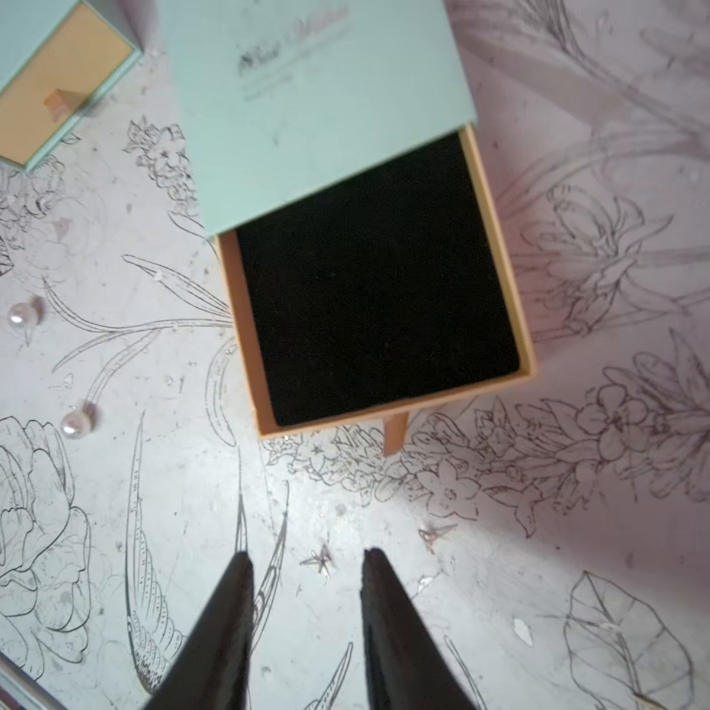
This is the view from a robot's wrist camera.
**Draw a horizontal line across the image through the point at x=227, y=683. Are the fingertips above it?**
Yes.

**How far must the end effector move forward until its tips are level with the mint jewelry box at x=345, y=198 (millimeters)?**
83 millimeters ahead.

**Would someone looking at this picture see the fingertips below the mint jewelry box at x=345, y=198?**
Yes.

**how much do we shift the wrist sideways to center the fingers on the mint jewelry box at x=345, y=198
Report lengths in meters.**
From here, 0.012 meters right.

